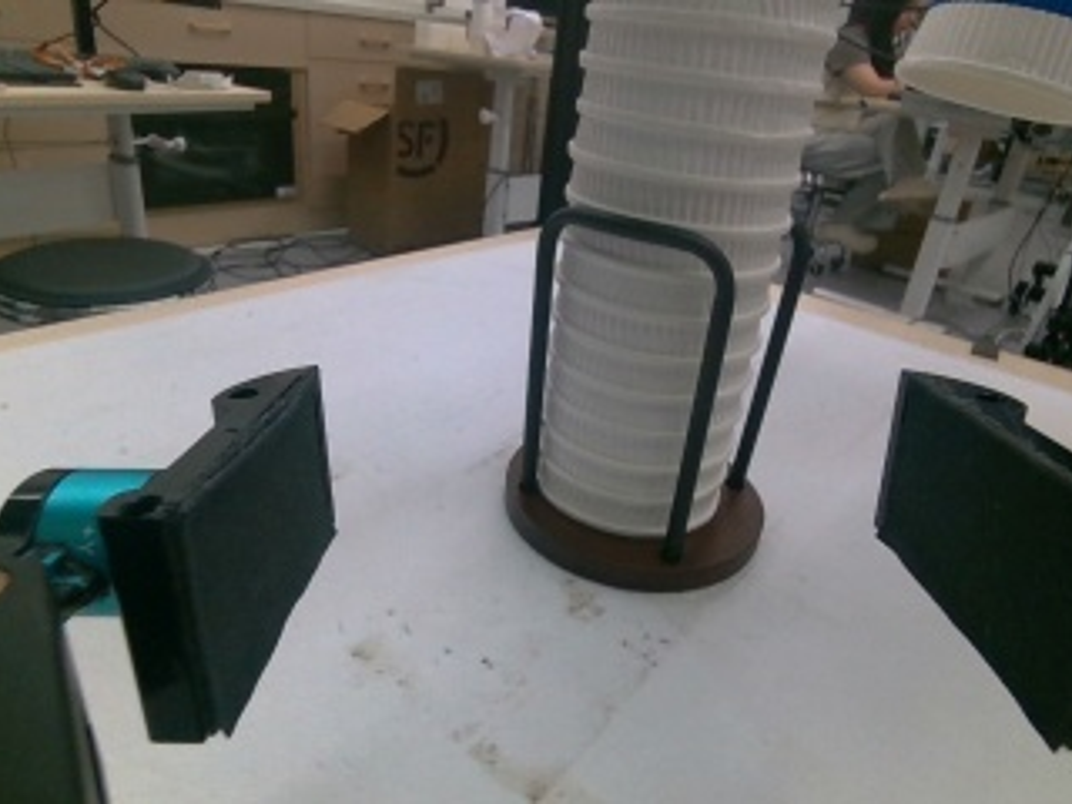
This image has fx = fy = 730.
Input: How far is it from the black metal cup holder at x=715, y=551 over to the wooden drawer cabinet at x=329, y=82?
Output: approx. 287.5 cm
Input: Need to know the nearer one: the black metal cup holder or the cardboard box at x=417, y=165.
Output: the black metal cup holder
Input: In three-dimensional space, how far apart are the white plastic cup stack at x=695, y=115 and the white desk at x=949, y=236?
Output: approx. 271.3 cm
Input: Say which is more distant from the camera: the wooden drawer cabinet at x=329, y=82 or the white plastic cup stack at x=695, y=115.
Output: the wooden drawer cabinet
